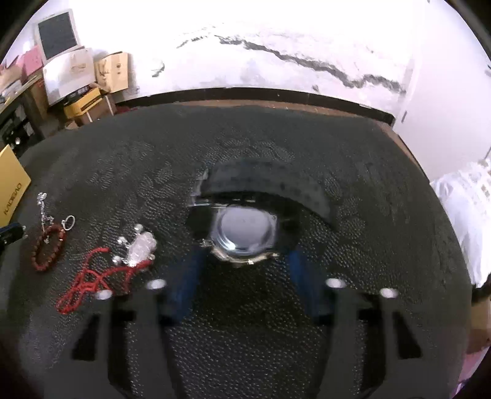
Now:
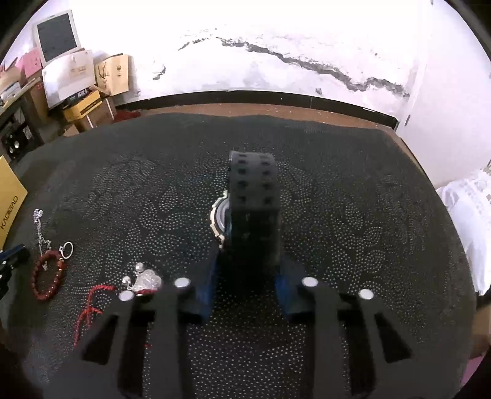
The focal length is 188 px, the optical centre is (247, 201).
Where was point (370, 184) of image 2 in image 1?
[351, 162]
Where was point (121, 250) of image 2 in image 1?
[119, 218]
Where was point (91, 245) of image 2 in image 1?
[92, 216]
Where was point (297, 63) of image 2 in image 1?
[294, 61]
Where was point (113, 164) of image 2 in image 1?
[115, 148]
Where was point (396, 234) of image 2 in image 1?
[377, 206]
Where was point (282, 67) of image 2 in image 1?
[279, 64]
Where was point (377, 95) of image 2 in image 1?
[374, 92]
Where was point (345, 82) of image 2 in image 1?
[341, 79]
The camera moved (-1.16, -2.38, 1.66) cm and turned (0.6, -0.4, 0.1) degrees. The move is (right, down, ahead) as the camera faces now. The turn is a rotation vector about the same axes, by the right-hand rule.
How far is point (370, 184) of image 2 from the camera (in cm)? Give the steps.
Match in image 1: (351, 162)
Lens distortion: too large to triangulate
Estimated depth ≈ 16.8 cm
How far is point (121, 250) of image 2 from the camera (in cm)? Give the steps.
Match in image 1: (119, 218)
Lens distortion: too large to triangulate
Estimated depth ≈ 12.4 cm
